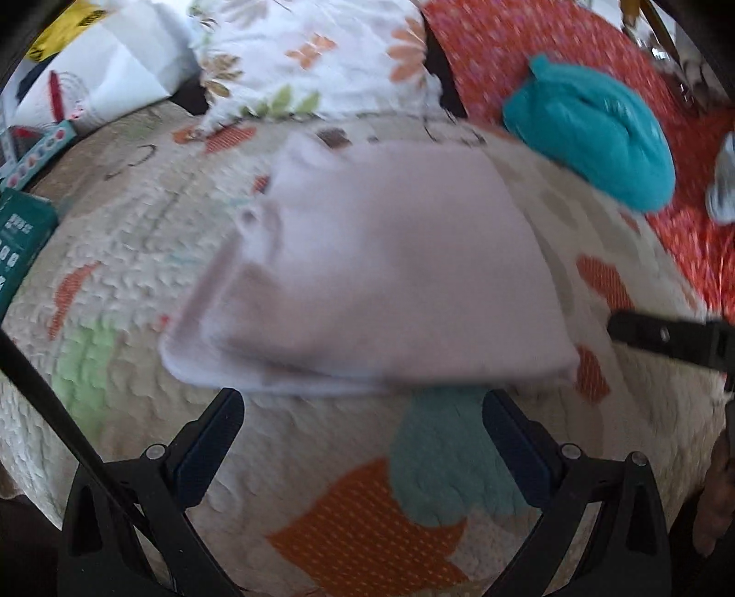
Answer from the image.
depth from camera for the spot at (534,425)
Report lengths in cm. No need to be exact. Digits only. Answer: 8
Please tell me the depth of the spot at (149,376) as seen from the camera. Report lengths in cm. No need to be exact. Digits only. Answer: 13
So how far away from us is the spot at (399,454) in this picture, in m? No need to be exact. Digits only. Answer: 0.12
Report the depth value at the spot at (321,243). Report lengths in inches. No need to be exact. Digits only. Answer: 6
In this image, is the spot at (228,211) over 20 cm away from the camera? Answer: yes
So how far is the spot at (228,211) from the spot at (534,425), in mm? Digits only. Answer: 284
